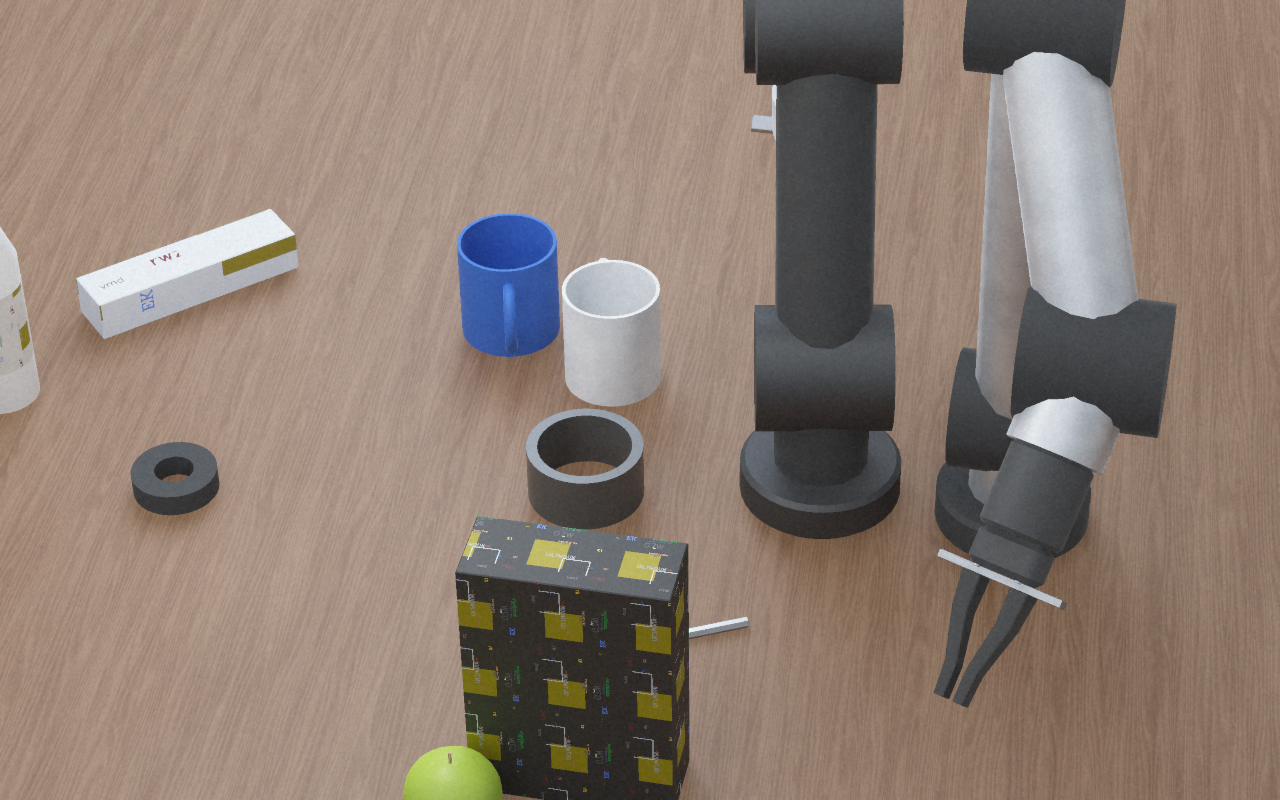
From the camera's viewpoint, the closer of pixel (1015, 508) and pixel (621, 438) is pixel (1015, 508).
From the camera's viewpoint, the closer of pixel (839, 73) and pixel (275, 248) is pixel (839, 73).
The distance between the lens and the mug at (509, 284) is 2.57 m.
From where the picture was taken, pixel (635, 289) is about 2.58 m away.
